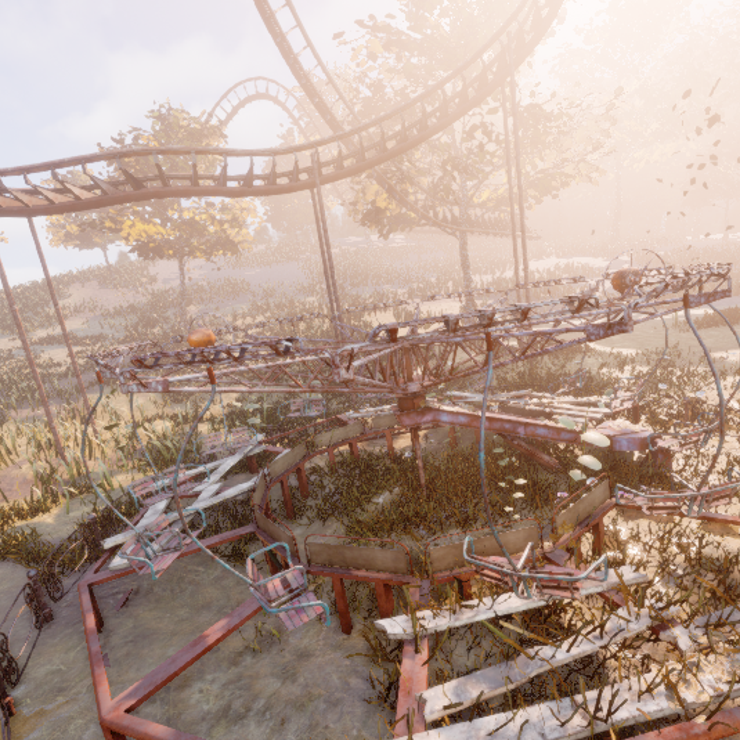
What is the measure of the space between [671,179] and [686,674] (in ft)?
285

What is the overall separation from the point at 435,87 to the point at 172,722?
18.5 m

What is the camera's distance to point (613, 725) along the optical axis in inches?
126

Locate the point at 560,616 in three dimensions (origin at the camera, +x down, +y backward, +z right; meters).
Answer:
(3.13, -5.30, 2.43)

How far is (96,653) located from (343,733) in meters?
3.11

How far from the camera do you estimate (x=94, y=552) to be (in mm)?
9139

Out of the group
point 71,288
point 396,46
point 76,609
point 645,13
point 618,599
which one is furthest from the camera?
point 71,288

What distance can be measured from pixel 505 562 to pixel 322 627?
331cm

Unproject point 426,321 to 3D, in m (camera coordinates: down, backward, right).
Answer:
(-0.37, -3.53, 0.46)

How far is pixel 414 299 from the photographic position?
40.7 meters

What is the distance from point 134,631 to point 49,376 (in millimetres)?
27522

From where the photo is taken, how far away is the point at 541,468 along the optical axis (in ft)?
31.6

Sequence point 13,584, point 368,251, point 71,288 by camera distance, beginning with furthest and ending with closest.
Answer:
point 368,251, point 71,288, point 13,584

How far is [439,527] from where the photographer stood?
310 inches

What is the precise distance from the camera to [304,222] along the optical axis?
66440mm

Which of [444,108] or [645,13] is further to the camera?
[645,13]

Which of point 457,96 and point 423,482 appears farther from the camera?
point 457,96

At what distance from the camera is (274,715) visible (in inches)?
190

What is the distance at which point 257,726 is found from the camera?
4783 millimetres

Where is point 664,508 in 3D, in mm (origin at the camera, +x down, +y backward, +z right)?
(1647, -4962, 3501)

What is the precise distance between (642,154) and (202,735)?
69677 millimetres

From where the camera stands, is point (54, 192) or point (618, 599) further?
point (54, 192)

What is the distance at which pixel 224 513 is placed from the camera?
426 inches
